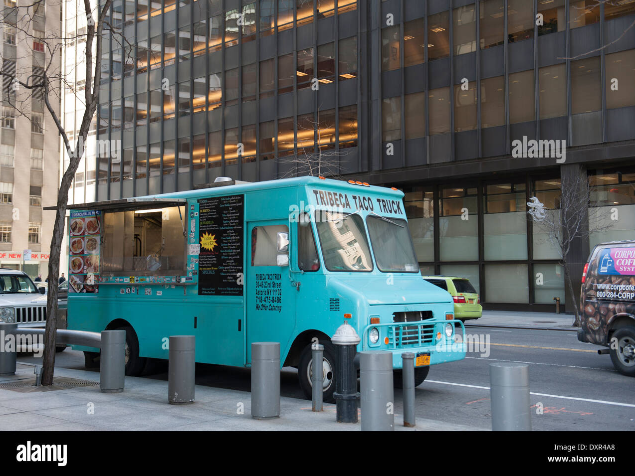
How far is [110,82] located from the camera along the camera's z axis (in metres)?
47.5

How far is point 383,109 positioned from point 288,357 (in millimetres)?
26660

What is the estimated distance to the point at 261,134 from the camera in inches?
1531

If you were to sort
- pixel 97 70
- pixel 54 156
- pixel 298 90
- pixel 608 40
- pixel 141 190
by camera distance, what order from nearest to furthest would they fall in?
pixel 97 70 → pixel 608 40 → pixel 298 90 → pixel 141 190 → pixel 54 156

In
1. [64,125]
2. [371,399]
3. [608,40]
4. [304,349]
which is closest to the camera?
[371,399]

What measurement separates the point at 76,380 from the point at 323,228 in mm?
5048

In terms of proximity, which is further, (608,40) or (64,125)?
(64,125)

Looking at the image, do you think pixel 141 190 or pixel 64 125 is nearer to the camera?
pixel 141 190

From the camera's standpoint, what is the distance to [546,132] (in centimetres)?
2915

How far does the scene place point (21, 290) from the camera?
52.2 feet

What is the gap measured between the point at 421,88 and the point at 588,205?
10153 mm

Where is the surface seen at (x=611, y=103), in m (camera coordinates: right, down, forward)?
(12.64, -5.78, 27.49)

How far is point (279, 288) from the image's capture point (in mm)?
9530

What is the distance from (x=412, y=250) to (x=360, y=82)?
25.9 meters

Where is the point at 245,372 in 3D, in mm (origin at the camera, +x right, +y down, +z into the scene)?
(-1384, 2596, 12317)

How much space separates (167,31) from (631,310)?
40.0 meters

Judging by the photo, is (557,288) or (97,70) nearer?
(97,70)

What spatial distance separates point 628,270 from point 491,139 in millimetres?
20178

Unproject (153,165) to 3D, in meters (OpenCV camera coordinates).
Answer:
(-11.65, -5.17, 45.34)

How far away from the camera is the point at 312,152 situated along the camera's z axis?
3616cm

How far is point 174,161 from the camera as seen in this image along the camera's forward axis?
43724mm

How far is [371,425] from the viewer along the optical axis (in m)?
6.67

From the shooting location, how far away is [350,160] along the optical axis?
35099 millimetres
